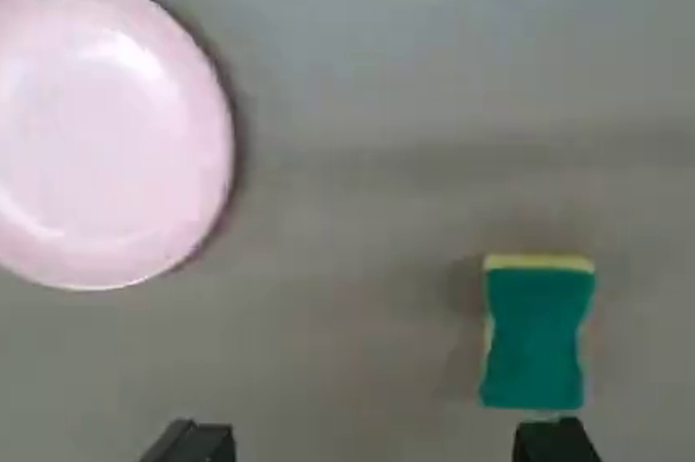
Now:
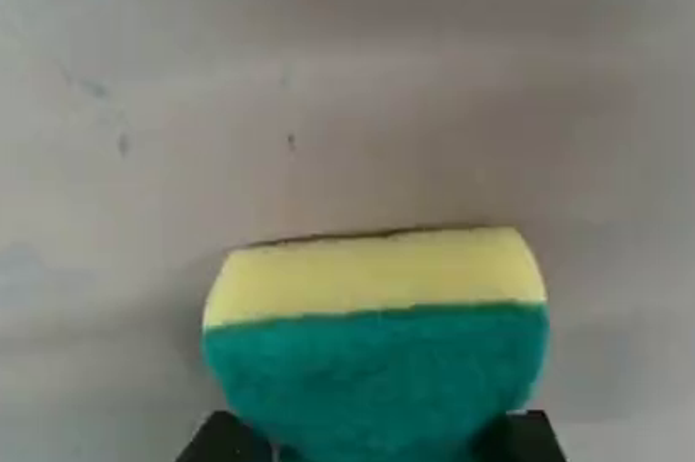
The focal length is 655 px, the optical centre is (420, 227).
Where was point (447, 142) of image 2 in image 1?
[567, 223]
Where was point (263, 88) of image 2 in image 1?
[513, 200]
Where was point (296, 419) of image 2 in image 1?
[512, 304]
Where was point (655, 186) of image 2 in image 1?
[634, 246]
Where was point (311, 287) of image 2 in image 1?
[521, 262]
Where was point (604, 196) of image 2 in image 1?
[617, 248]
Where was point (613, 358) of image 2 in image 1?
[618, 314]
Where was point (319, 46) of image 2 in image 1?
[533, 189]
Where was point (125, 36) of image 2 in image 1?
[477, 180]
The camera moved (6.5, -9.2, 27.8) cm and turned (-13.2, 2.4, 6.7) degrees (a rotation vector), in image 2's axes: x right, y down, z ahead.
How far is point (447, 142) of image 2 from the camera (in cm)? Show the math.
Match in image 1: (567, 223)
Lens distortion: small
With the camera's turn undone = (567, 223) rotated by (13.2, -2.4, -6.7) degrees = (532, 54)
Parallax in y = 54 − 142 = -88 px
Pixels from centre = 54 − 227 = -173 px
Depth = (focal length × move down − pixels from centre × move ahead) / parallax = (655 × (-9.2) − (-173) × 27.8) / (-88) = (-6026 − (-4809.4)) / (-88) = -1216.6 / (-88) = 13.8 cm
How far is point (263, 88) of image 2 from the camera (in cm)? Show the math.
Match in image 1: (513, 200)
Lens distortion: small
With the camera's turn undone = (513, 200) rotated by (13.2, -2.4, -6.7) degrees = (475, 36)
Parallax in x = 475 − 263 = 212 px
Pixels from centre = 475 − 420 = 55 px
Depth = (focal length × move right − pixels from centre × move ahead) / parallax = (655 × 6.5 − 55 × 27.8) / 212 = (4257.5 − 1529) / 212 = 2728.5 / 212 = 12.9 cm
